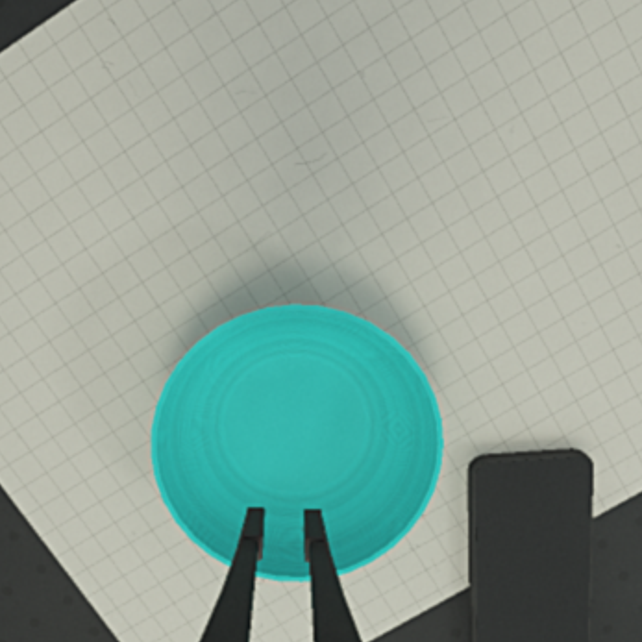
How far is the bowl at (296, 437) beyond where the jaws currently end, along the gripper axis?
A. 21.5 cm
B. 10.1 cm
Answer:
B.
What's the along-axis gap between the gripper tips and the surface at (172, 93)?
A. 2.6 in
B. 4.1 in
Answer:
B.
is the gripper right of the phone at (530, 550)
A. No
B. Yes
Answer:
A.
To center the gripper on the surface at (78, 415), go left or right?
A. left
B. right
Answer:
A.
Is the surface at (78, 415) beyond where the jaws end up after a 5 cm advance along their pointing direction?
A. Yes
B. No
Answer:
A.
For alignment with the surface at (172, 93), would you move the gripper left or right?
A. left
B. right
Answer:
A.
